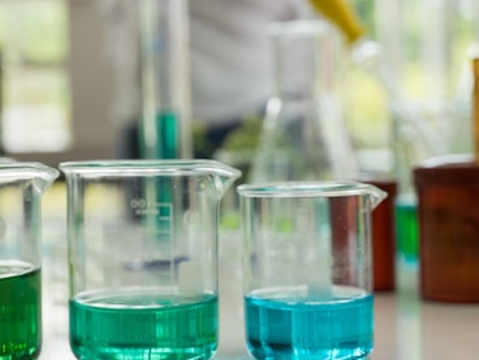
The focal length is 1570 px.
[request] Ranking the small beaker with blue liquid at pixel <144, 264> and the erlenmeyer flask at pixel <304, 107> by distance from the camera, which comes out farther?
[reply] The erlenmeyer flask.
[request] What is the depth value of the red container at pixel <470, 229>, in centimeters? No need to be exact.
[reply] 65 cm.
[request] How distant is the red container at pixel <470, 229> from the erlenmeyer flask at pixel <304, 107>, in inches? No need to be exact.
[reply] 5 in.
